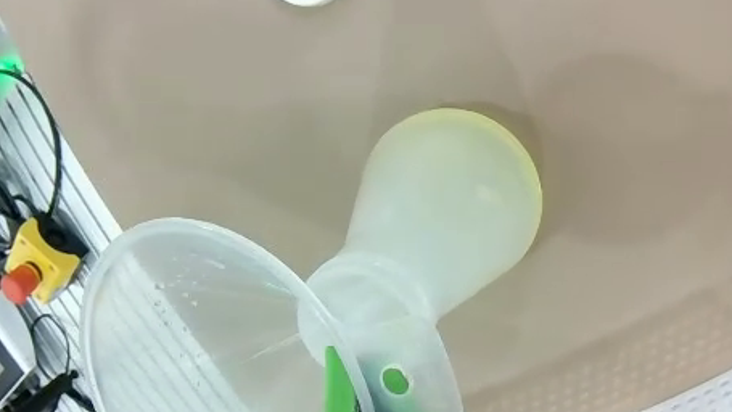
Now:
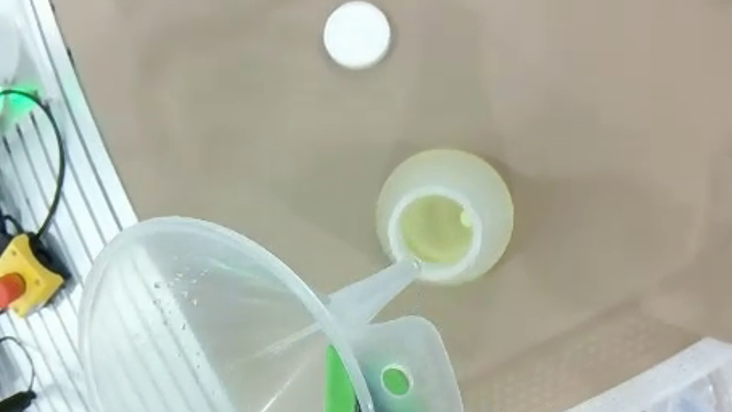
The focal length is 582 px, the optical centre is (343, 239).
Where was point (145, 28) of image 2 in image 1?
out of view
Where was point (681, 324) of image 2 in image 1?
out of view
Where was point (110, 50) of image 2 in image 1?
[45, 28]
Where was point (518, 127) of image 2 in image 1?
[543, 65]
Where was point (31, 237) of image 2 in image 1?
[41, 218]
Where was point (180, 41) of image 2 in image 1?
[111, 4]
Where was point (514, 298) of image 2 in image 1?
[551, 291]
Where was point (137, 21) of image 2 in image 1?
out of view
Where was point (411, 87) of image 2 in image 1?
[389, 23]
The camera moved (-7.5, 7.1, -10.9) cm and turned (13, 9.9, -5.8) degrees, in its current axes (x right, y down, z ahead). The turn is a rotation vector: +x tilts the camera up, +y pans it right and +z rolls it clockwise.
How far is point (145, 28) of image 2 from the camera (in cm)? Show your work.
Same point in image 1: out of view, so can't triangulate
Depth ≈ 49.0 cm
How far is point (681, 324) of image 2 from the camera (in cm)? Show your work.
Same point in image 1: out of view, so can't triangulate
Depth ≈ 41.9 cm
